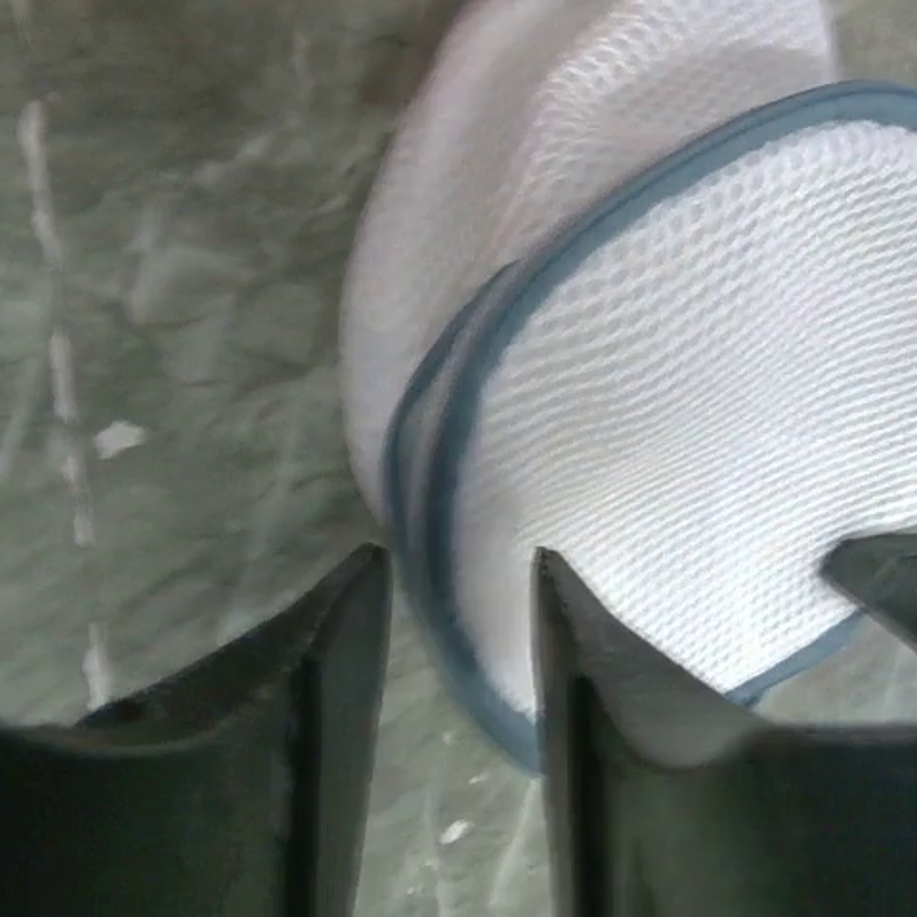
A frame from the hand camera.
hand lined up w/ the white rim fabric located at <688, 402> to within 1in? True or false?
False.

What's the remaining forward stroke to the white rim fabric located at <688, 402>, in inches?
1.6in or so.

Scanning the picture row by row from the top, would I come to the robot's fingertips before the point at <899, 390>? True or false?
False.

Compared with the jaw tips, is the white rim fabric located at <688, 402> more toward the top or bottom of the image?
The white rim fabric located at <688, 402> is nearer the top of the image than the jaw tips.

